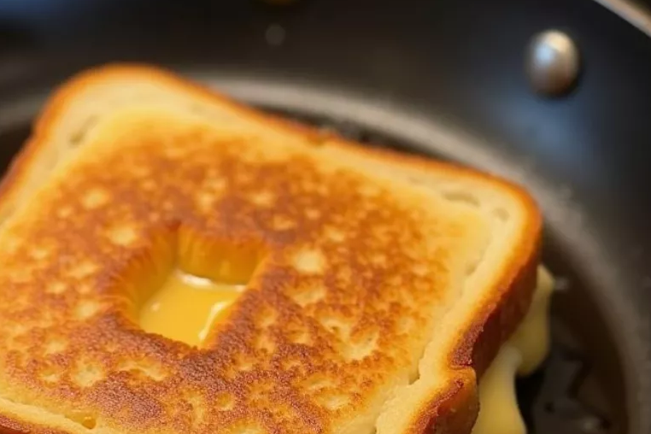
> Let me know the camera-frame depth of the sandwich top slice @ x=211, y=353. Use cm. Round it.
Close to 38 cm.
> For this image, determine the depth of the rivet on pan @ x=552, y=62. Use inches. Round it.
Looks like 18 in.
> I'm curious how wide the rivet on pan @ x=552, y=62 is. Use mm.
Close to 14 mm.
